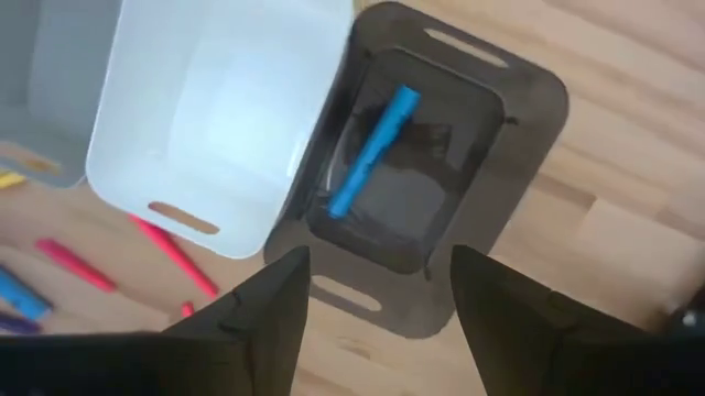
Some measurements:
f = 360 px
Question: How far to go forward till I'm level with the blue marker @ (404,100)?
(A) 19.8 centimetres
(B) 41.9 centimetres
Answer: A

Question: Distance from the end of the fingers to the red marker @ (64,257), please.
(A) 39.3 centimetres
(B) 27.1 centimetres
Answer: A

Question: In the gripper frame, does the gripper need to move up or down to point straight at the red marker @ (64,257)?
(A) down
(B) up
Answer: A

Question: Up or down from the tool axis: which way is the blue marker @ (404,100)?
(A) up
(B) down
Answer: A

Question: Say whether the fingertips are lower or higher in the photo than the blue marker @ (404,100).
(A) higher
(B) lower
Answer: B

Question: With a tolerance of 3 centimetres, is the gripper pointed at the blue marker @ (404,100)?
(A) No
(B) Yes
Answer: A

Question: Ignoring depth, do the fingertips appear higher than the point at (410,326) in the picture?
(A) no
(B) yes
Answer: B

